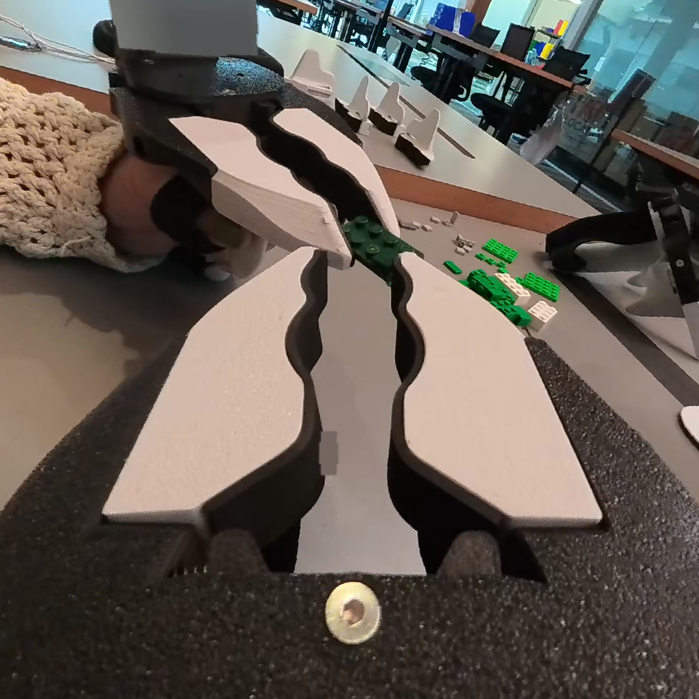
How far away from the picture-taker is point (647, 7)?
4066 mm

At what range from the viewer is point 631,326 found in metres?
0.43

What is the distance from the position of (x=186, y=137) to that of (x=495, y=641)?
17.4 centimetres

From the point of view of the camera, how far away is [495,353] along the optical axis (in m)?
0.09

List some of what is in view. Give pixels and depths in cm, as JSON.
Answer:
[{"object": "plate", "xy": [373, 244], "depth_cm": 15.4}]

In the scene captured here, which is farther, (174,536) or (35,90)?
(35,90)

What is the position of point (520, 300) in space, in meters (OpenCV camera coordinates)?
(0.141, -0.045, 0.379)

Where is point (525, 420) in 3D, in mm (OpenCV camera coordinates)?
(29, 11, 78)

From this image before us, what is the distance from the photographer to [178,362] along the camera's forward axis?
88 millimetres

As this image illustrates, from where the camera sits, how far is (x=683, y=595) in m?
0.06

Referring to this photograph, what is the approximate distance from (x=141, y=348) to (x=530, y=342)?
181 mm

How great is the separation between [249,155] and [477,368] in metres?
0.12

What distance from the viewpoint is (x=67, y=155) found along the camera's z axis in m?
0.23

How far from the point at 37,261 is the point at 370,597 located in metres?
0.26

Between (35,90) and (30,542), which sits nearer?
(30,542)

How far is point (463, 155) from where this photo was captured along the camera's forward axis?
0.63 metres

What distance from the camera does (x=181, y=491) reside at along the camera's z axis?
6.9cm
